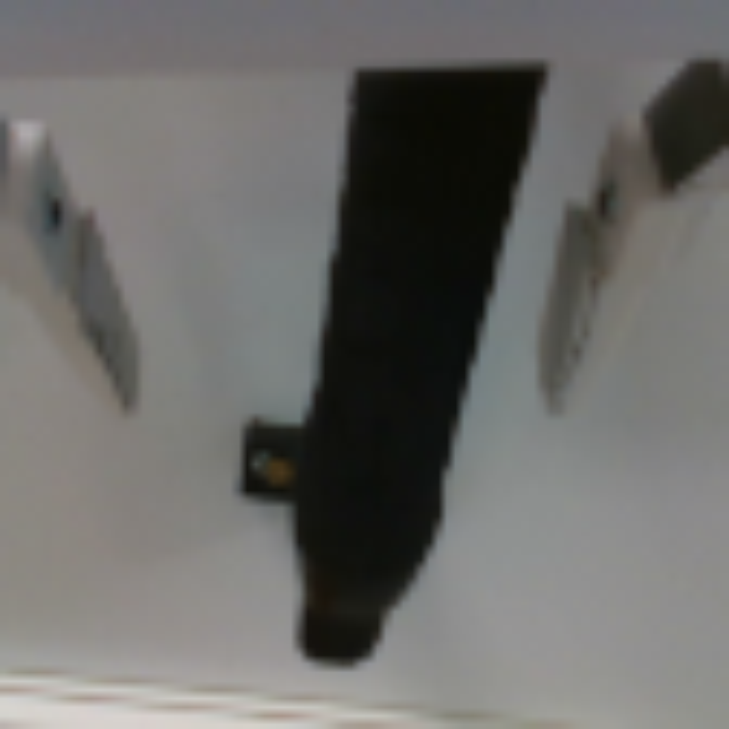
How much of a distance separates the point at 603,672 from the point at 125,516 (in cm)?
16.6

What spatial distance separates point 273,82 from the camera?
0.688 ft

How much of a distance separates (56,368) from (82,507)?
4.9 centimetres

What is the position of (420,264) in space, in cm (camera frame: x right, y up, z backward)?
(0.8, 1.6, -14.7)

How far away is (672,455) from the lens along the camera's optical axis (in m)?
0.261

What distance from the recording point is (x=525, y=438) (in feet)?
0.851

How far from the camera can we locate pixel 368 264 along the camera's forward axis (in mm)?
149

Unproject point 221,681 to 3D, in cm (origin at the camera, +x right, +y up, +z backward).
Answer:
(-5.2, -10.9, -31.5)

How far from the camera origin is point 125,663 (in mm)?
311

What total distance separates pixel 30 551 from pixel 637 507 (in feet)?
0.609

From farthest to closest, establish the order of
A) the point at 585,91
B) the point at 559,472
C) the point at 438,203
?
the point at 559,472 → the point at 585,91 → the point at 438,203

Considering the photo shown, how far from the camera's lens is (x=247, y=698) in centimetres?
31.9

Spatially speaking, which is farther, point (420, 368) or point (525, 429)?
point (525, 429)

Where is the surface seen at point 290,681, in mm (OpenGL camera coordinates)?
(-28, -109, -315)

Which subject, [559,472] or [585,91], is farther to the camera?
[559,472]

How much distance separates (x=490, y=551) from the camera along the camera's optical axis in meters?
0.282

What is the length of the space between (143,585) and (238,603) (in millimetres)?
31

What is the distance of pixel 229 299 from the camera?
0.778 feet

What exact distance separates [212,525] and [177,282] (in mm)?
83

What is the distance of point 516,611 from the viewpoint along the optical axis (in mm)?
296

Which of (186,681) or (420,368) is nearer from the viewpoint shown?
(420,368)

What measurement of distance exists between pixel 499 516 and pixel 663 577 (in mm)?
58

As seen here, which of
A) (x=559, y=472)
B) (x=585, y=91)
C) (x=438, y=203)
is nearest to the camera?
(x=438, y=203)
